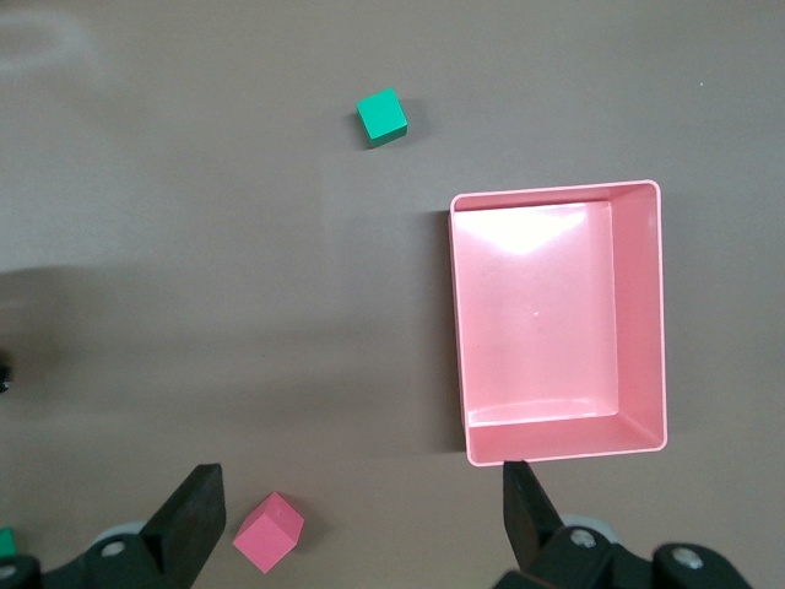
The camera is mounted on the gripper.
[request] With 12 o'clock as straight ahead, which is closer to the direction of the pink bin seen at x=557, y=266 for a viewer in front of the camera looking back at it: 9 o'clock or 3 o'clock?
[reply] 9 o'clock
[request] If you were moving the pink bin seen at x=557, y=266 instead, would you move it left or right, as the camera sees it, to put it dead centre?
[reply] left
